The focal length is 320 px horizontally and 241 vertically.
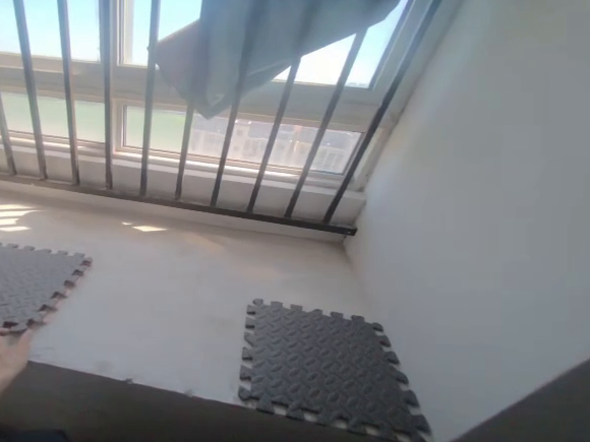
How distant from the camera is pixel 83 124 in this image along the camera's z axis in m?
2.307

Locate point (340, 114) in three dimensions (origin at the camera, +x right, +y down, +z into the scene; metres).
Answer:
(0.130, -0.432, 1.020)

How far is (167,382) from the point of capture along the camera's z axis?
534 mm

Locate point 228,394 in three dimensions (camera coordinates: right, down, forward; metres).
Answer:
(-0.116, 0.391, 0.557)

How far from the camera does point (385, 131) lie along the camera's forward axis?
1.020 m

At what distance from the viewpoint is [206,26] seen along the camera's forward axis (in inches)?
26.61

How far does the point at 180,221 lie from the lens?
3.409 ft

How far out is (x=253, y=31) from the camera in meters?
0.706

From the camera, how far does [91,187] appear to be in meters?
0.942

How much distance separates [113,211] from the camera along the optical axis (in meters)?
1.007

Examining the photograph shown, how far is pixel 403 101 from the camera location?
37.53 inches
